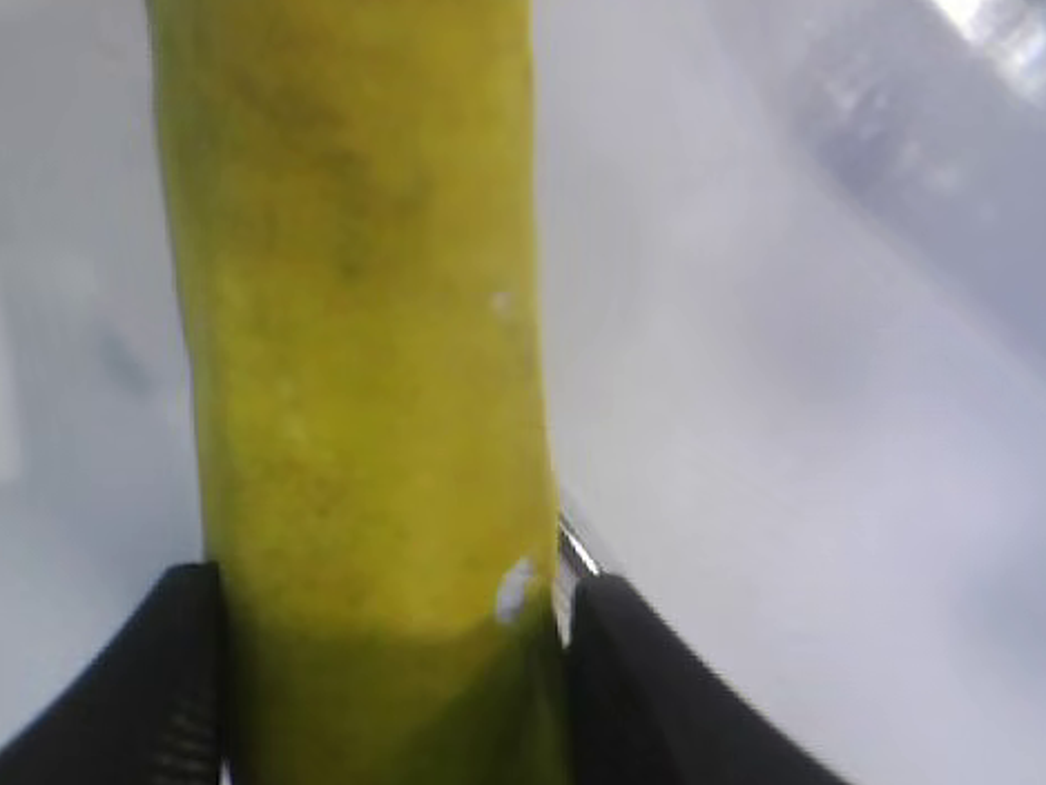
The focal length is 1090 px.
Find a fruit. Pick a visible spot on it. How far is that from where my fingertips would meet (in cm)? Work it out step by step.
Where the fingertips would meet: at (397, 651), depth ≈ 12.0 cm
Fruit: at (357, 311), depth ≈ 9.7 cm
Forward = object depth - fingertip depth = 9.7 - 12.0 = -2.3 cm
Right of the fingertips ≈ -0.4 cm
Down from the fingertips ≈ -3.6 cm
Total distance = √(forward² + right² + down²) = √((-2.3)² + (-0.4)² + (-3.6)²) = 4.3 cm
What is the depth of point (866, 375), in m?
0.18
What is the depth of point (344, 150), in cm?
9.5
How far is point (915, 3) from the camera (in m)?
0.18
